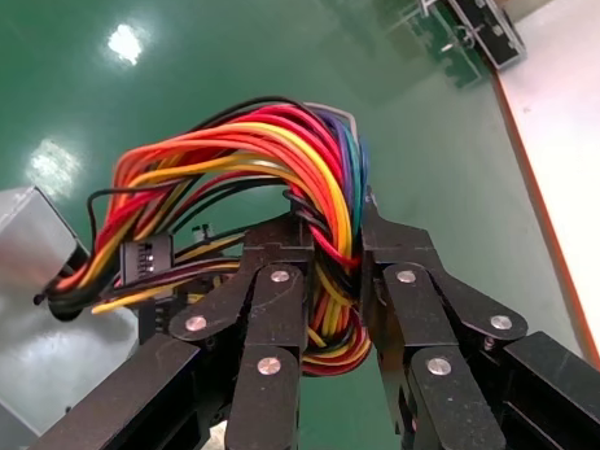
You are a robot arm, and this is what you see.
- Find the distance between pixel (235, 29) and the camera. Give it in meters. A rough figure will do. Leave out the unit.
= 2.6
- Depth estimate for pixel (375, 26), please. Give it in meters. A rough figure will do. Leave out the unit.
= 4.5
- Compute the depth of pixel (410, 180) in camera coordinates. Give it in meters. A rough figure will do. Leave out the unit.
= 3.7
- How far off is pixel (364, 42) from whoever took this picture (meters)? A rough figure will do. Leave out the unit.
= 4.1
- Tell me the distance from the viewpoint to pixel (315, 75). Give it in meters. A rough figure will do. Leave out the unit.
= 3.1
